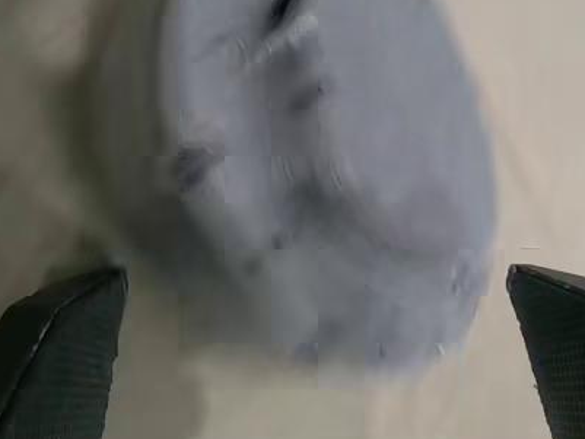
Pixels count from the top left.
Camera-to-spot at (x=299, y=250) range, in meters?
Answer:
0.092
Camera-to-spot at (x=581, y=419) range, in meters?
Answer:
0.081
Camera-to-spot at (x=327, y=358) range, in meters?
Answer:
0.097
